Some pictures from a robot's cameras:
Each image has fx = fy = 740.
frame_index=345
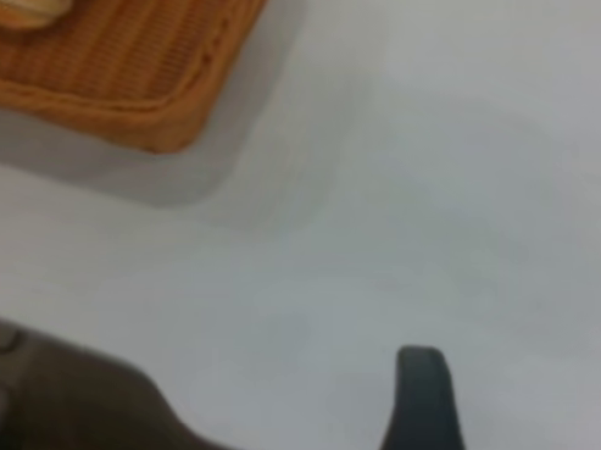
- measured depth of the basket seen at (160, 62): 483 mm
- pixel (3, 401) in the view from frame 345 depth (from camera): 1233 mm
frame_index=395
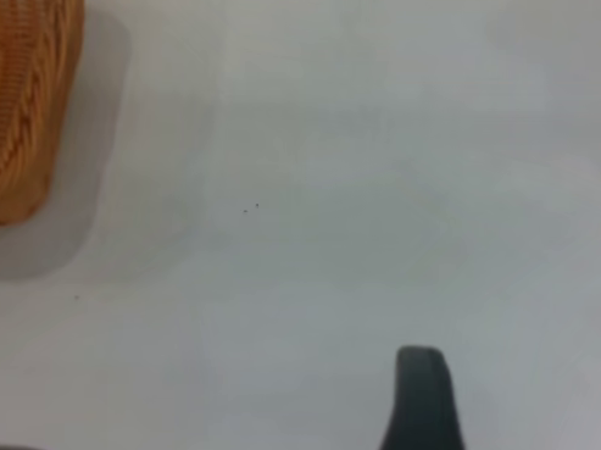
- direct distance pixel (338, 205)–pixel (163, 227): 107 mm
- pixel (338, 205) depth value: 455 mm
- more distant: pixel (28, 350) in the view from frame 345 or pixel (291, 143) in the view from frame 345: pixel (28, 350) in the view from frame 345
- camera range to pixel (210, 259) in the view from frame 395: 440 mm
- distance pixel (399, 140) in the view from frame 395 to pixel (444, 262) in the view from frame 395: 87 mm
